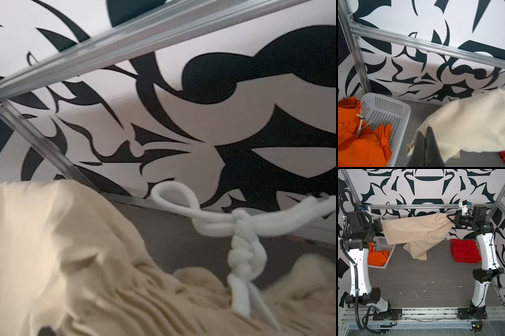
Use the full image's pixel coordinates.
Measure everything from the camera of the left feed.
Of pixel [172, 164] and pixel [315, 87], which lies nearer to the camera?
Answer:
pixel [315, 87]
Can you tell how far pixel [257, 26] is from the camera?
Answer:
approx. 13.7 inches
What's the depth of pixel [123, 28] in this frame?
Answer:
approx. 15.4 inches
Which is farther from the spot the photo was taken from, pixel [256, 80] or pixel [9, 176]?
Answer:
pixel [9, 176]
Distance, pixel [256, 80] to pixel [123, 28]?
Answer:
approx. 6.3 inches
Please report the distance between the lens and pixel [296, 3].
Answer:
approx. 11.6 inches
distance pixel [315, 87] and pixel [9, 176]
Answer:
approx. 26.9 inches
